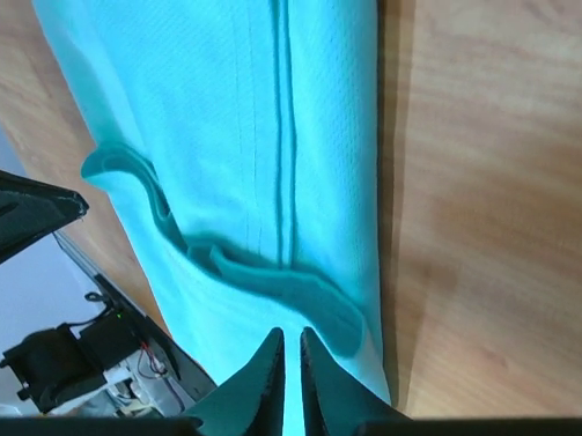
How far must the fingertips go to be at the teal cloth located at (x=228, y=112)?
Options: 11 centimeters | 16 centimeters | 6 centimeters | 8 centimeters
Answer:
8 centimeters
